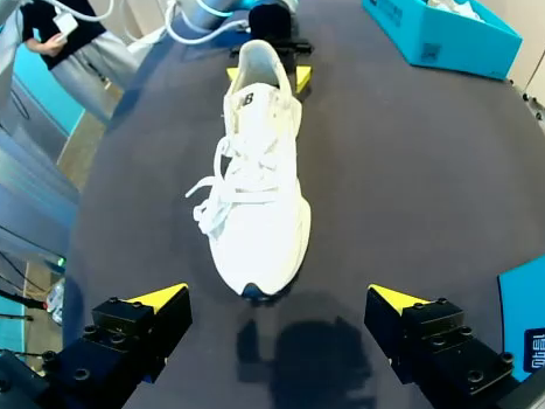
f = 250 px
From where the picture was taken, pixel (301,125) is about 339 mm away.
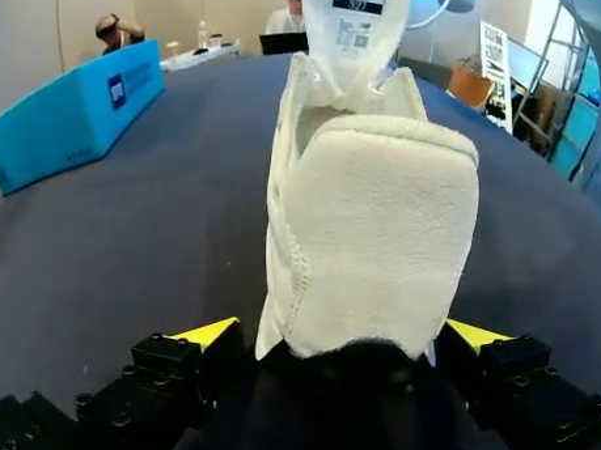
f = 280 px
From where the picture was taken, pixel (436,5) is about 1309 mm away.
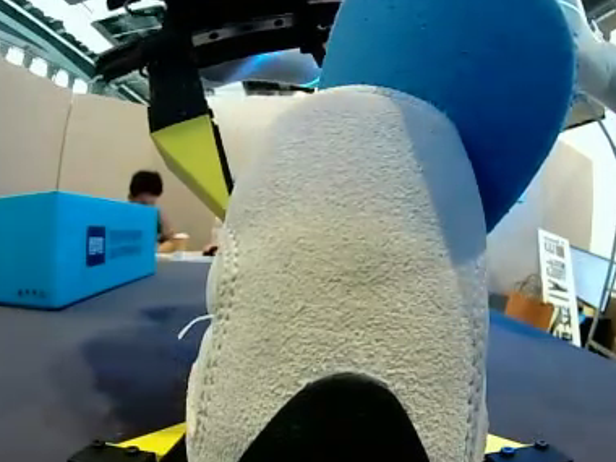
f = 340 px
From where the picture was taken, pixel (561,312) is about 1750 mm away.
